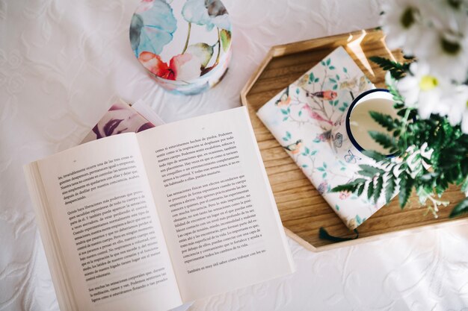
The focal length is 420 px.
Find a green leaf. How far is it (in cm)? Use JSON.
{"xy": [391, 66], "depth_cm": 44.7}
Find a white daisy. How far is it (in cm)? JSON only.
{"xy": [421, 89], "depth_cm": 36.8}
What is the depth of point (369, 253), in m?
0.610
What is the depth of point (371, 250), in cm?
61.0
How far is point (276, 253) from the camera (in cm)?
53.8
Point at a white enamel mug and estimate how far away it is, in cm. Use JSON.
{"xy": [345, 133], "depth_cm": 52.9}
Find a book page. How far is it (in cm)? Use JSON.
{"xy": [214, 203], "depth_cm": 53.9}
